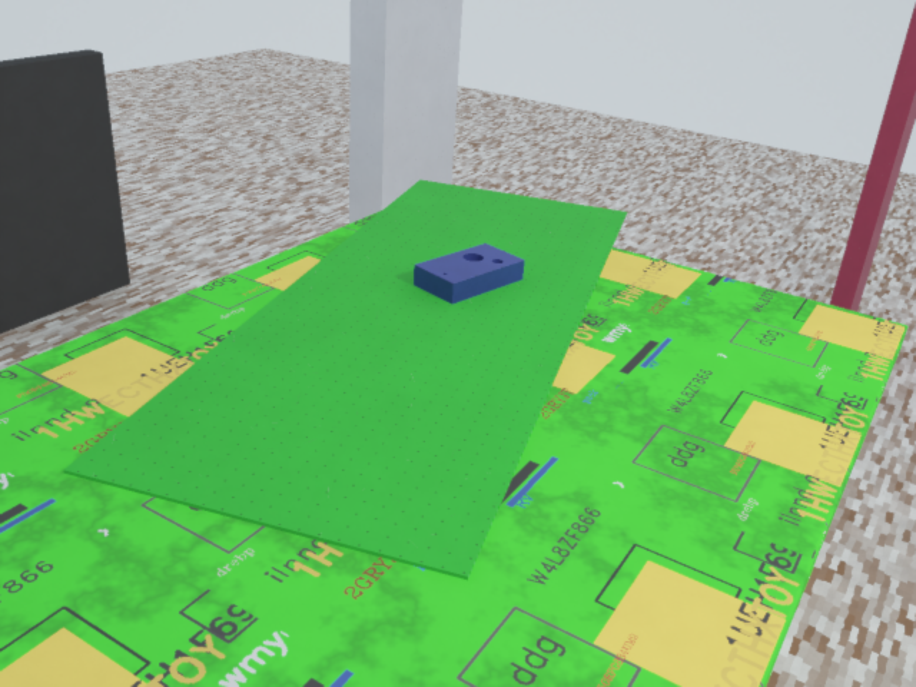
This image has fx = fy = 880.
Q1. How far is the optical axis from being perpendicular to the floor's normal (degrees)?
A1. 28°.

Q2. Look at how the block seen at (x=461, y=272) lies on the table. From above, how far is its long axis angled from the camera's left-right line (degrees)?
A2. 44°.

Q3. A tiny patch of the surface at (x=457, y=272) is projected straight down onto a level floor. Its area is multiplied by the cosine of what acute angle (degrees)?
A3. 1°.

